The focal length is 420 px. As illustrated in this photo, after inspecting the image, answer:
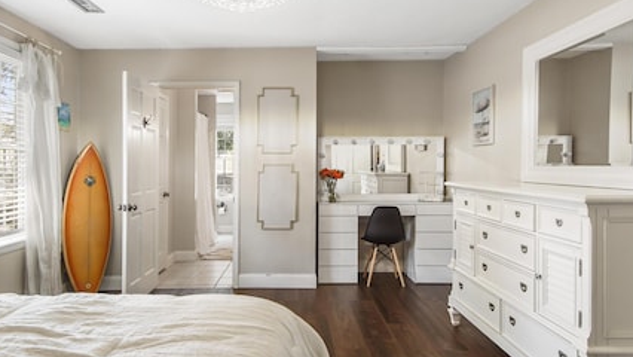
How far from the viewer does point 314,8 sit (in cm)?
323

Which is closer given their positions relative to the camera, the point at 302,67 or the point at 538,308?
the point at 538,308

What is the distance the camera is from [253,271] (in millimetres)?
4419

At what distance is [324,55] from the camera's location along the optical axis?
4.62m

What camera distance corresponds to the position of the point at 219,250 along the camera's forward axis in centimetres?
626

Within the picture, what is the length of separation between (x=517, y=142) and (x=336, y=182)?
199 cm

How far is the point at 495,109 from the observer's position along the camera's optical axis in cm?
385

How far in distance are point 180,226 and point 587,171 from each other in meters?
4.60

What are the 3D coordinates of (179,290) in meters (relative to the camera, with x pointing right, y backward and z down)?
(-1.44, -4.30, 1.16)

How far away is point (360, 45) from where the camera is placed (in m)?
4.26

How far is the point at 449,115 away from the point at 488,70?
975 mm

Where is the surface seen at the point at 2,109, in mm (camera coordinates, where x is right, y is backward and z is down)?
(-2543, -3203, -559)

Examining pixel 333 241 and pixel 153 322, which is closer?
pixel 153 322

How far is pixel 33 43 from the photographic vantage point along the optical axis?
341 centimetres

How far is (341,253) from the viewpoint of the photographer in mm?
4549

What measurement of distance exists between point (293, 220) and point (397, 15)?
223cm

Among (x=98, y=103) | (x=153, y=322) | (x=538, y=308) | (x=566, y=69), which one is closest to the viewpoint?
(x=153, y=322)

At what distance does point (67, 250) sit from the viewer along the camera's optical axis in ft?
12.3

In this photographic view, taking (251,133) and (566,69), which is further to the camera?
(251,133)

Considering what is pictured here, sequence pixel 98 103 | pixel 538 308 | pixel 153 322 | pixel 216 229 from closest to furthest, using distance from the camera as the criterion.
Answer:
1. pixel 153 322
2. pixel 538 308
3. pixel 98 103
4. pixel 216 229

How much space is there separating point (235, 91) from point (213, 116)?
222 centimetres

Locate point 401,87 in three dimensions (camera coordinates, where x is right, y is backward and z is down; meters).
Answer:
(1.00, -5.01, -1.09)

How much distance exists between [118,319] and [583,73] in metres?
2.90
